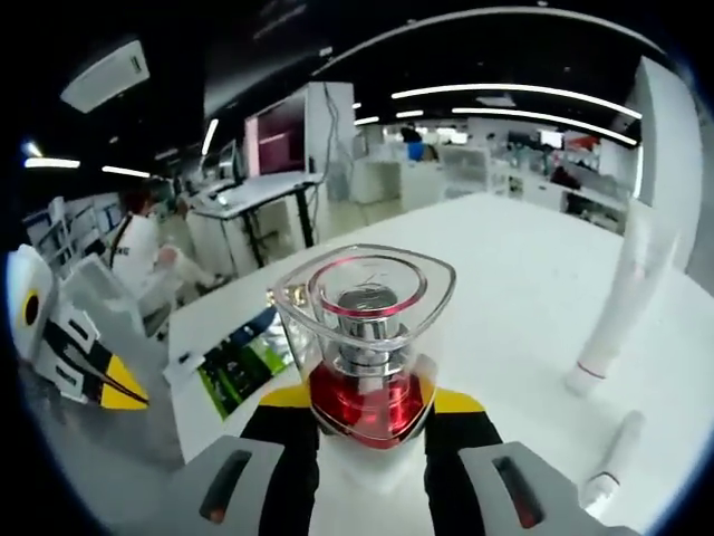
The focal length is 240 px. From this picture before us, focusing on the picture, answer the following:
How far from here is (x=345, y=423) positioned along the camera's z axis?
0.071 m

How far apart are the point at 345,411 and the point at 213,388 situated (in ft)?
0.726

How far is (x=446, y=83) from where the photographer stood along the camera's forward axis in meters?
3.077

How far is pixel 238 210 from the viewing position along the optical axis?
42.2cm

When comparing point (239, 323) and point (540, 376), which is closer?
point (540, 376)

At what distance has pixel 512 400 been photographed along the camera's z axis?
0.557 ft

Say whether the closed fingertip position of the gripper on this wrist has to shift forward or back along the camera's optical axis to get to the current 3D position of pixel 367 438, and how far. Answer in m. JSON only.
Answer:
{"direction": "back", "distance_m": 0.059}

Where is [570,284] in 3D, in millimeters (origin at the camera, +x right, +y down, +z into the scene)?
(351, 8, 308)

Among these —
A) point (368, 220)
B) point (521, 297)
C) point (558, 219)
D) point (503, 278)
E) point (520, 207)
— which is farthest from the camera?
point (368, 220)

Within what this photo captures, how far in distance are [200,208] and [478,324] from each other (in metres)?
0.702

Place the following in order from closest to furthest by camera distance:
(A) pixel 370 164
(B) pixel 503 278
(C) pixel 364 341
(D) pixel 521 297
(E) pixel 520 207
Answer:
(C) pixel 364 341 < (D) pixel 521 297 < (B) pixel 503 278 < (E) pixel 520 207 < (A) pixel 370 164

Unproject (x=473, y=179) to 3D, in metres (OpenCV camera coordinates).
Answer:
(0.811, -0.795, 1.634)

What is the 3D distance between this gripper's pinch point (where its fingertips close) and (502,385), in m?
0.137

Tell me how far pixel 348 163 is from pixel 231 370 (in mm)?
4081

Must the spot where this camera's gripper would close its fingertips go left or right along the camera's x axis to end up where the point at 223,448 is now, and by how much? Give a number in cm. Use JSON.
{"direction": "left", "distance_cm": 5.6}

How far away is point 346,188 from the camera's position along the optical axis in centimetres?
388.5

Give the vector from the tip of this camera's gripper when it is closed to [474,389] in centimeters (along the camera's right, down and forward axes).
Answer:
(8.5, 4.7, 6.2)

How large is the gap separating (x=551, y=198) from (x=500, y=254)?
1951 millimetres

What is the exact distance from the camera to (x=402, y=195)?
2910mm

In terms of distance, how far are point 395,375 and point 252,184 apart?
0.702 meters

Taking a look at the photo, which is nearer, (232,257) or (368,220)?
(232,257)

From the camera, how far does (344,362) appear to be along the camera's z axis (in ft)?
0.244

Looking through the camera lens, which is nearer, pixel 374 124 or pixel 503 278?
pixel 503 278

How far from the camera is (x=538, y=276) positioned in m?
0.338

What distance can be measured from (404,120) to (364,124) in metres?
0.806

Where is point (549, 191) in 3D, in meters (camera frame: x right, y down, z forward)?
(1.622, -0.801, 1.595)

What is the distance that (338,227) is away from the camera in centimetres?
279.0
